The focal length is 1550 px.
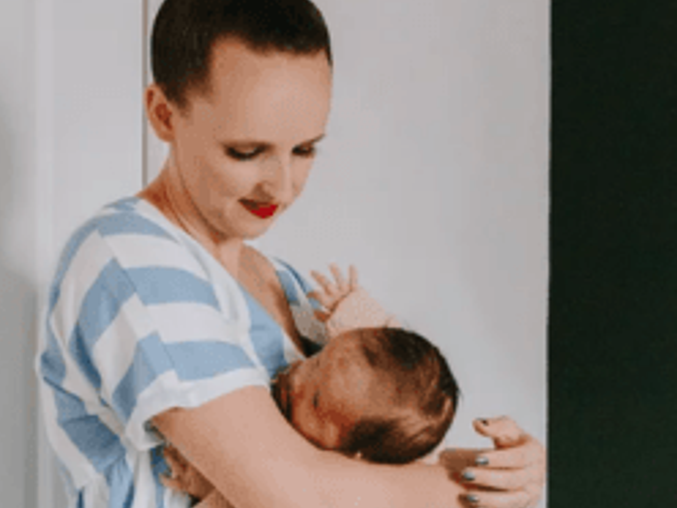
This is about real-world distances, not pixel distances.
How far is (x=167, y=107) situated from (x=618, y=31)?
135 cm

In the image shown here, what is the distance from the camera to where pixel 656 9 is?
236cm

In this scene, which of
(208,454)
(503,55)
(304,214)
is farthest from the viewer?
(503,55)

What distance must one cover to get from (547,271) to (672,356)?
0.26m

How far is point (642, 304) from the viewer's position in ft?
7.69

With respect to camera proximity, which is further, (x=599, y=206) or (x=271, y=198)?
(x=599, y=206)

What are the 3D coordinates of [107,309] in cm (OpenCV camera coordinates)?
(-15, 4, 106)

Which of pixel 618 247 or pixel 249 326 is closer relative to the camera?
pixel 249 326

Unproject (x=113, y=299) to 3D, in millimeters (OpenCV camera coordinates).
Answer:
(-151, 31, 1063)

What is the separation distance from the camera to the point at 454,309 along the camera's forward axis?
2255mm

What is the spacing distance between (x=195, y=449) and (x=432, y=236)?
122 cm

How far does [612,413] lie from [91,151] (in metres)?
1.01

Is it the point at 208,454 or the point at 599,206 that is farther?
the point at 599,206

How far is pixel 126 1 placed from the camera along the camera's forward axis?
178 cm

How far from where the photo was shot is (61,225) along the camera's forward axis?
66.8 inches

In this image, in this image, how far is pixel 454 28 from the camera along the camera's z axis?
89.5 inches

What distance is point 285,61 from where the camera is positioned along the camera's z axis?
1.15m

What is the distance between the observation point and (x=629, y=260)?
237 cm

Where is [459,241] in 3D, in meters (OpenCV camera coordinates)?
(0.18, -0.02, 2.28)

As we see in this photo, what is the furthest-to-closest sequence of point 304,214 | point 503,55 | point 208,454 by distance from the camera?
point 503,55 > point 304,214 > point 208,454

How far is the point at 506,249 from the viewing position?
2.37 m

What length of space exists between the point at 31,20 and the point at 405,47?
65cm

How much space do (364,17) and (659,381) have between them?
2.32 ft
